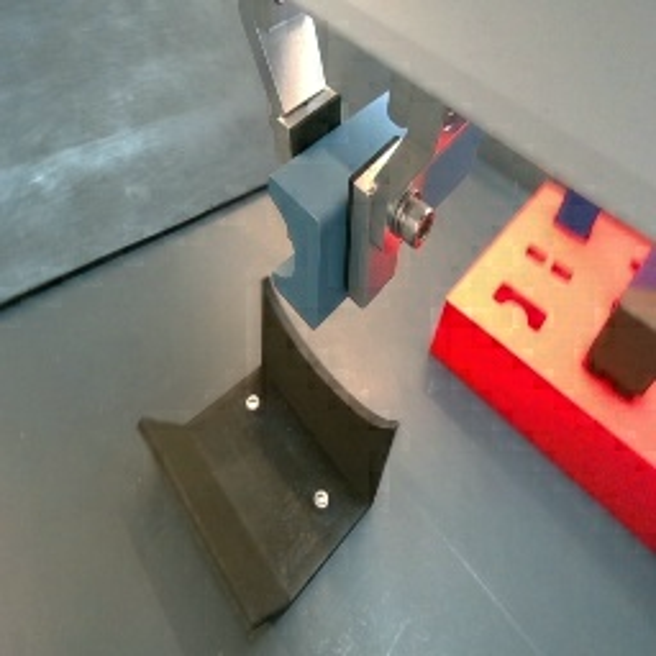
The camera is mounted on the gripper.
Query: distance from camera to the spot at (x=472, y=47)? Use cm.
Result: About 6.7 cm.
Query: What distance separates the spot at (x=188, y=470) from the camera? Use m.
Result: Close to 0.250 m.
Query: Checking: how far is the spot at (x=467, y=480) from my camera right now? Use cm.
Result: 29.7 cm or so.
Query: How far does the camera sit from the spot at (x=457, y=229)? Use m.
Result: 0.475 m, roughly.
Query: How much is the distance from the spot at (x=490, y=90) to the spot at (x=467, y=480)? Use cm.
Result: It comes to 27.0 cm.
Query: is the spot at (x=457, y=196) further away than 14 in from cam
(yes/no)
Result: yes
